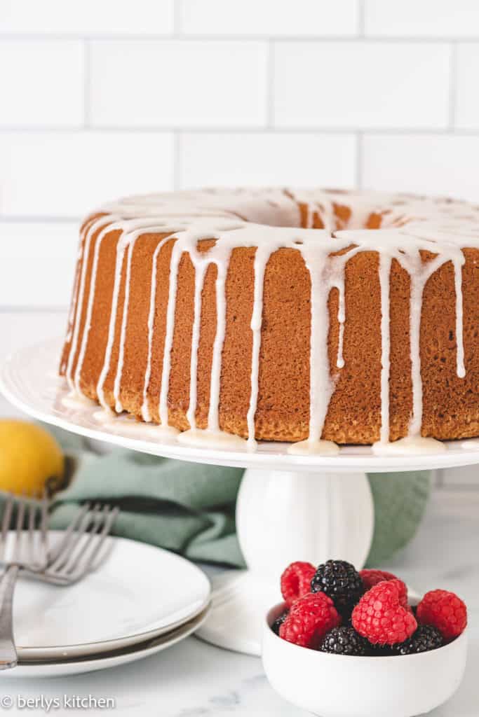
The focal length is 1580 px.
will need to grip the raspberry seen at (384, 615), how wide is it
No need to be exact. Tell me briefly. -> The raspberry seen at (384, 615) is approximately 1 in in width.
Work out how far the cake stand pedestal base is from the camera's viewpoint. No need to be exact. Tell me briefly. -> The camera sees the cake stand pedestal base at a depth of 31 in.
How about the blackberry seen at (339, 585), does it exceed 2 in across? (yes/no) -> no
